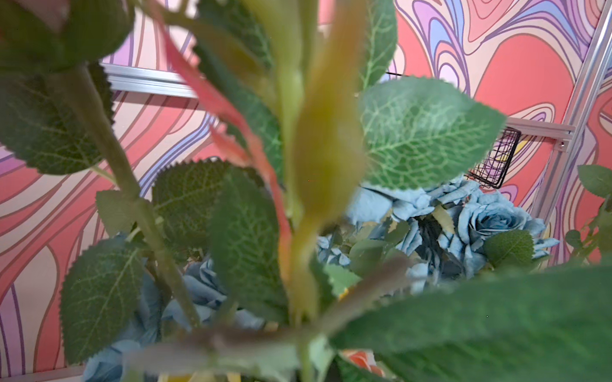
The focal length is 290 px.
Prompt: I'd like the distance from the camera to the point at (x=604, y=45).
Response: approx. 649 millimetres

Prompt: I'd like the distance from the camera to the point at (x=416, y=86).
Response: approx. 82 millimetres

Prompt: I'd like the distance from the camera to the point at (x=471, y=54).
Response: approx. 585 millimetres

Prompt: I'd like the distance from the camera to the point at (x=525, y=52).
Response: approx. 622 millimetres

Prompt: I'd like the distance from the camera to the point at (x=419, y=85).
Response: approx. 82 millimetres

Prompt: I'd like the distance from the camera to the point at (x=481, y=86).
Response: approx. 616 millimetres

